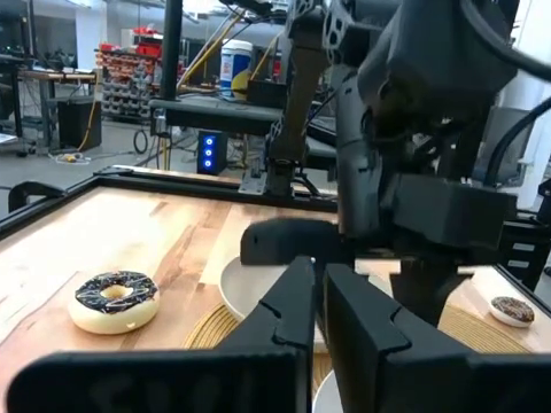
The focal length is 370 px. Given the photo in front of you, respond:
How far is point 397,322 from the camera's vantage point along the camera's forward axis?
0.066 meters

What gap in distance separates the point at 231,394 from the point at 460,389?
23 mm

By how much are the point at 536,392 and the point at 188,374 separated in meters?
0.034

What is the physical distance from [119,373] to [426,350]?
4.4 centimetres

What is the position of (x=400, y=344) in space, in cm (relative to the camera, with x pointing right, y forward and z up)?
(2.0, 5.8, -2.2)

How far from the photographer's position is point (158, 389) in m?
0.035

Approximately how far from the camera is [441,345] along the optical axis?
0.058 metres

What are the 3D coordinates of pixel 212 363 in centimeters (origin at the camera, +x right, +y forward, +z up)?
(-0.6, 3.5, -1.5)

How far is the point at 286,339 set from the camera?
0.198ft

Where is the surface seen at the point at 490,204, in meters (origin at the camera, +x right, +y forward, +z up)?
(0.117, 0.196, 0.001)

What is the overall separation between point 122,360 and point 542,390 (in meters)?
0.040

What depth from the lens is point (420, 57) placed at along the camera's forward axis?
178 millimetres

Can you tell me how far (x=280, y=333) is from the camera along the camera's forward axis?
0.062 meters

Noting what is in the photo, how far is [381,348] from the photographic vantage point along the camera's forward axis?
5.9 centimetres

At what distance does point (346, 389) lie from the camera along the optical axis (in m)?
0.078

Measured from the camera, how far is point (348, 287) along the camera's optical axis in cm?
8.3
